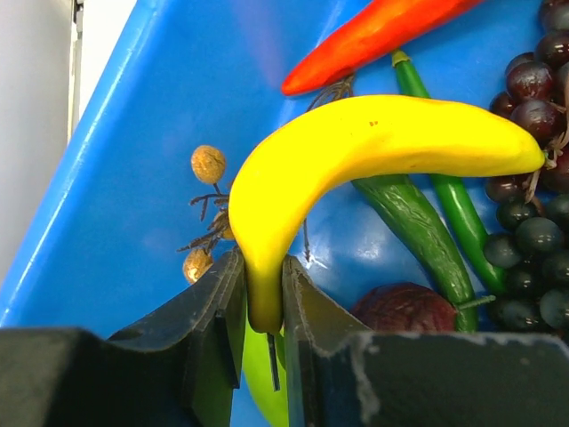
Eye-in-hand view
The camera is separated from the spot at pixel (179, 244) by 24.0 centimeters.
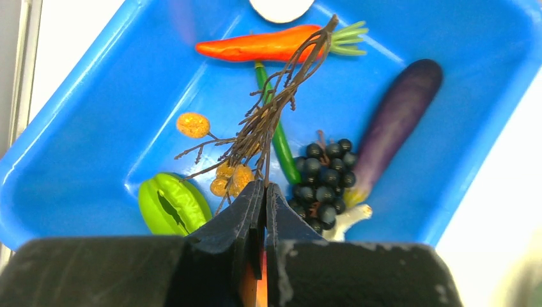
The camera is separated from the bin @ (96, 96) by 21.5 centimeters.
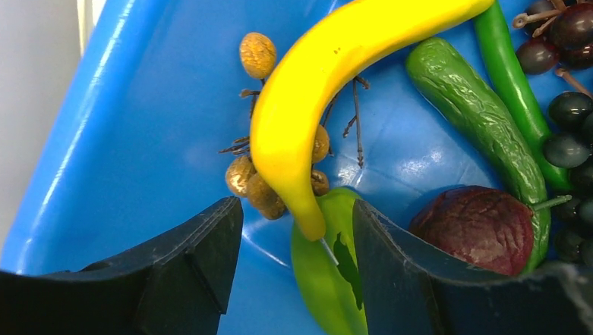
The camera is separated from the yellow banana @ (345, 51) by 14.9 centimeters.
